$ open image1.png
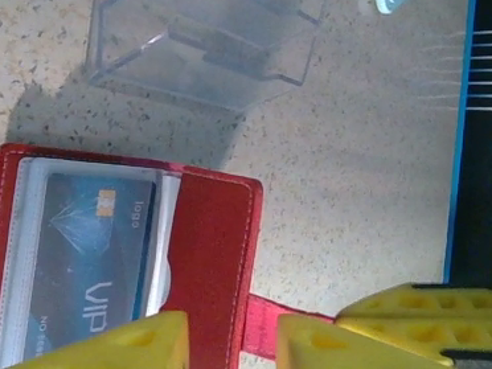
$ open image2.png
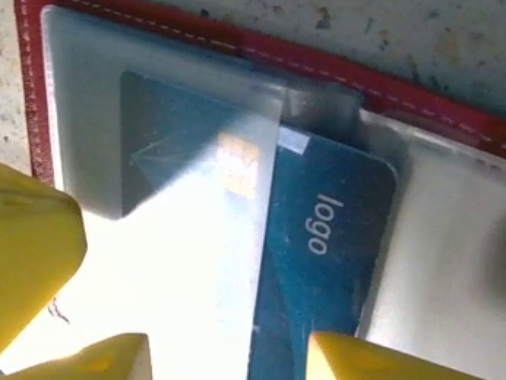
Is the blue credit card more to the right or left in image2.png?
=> Right.
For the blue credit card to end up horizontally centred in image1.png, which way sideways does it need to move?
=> Right.
